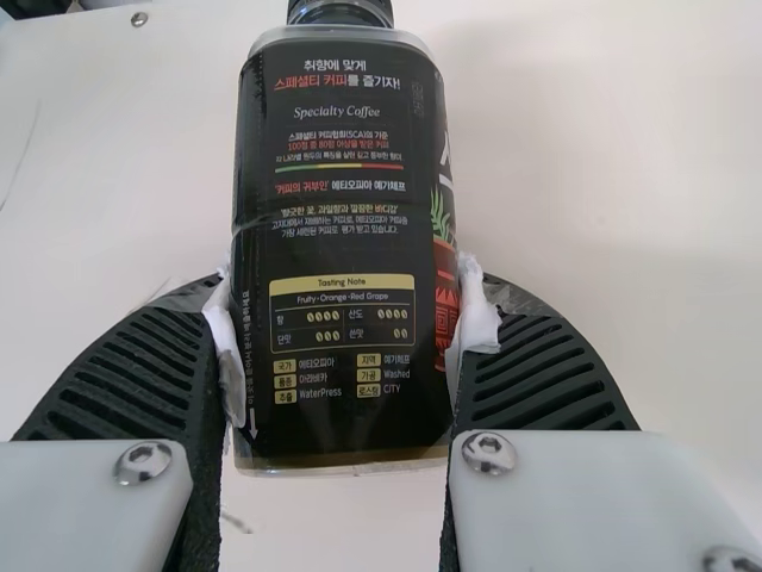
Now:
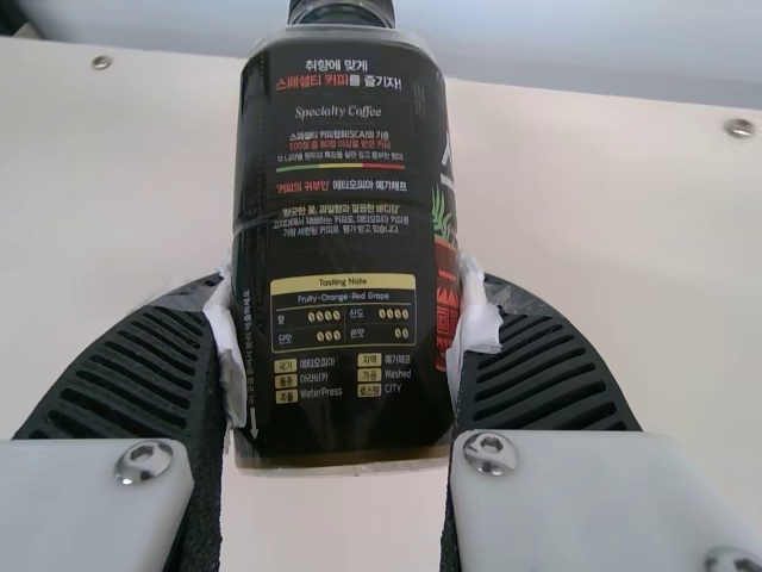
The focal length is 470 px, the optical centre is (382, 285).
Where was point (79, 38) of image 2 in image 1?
[119, 3]
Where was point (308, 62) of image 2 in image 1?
moved
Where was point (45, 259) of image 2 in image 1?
[105, 209]
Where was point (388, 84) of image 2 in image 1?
moved
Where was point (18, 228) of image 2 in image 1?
[80, 183]
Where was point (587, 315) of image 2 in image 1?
[689, 197]
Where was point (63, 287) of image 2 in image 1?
[123, 234]
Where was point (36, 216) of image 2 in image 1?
[94, 170]
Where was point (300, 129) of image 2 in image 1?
moved
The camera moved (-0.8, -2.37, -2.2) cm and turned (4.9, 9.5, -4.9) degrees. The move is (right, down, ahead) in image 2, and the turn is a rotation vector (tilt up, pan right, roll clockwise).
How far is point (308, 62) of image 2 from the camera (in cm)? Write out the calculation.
In image 1: it moved, so can't triangulate
Estimated depth ≈ 10.7 cm
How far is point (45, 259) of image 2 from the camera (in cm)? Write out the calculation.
In image 1: (105, 209)
Lens distortion: small
Corrected for the turn = (105, 209) rotated by (-4.9, -9.5, 4.9) degrees = (-1, 214)
Disparity in x = -1 - 45 = -46 px
Pixels from centre = -1 - 382 = -383 px
Depth = (focal length × move right - pixels from centre × move ahead) / disparity = (470 × (-0.8) - (-383) × (-2.2)) / (-46) = (-376 - 842.6) / (-46) = -1218.6 / (-46) = 26.5 cm
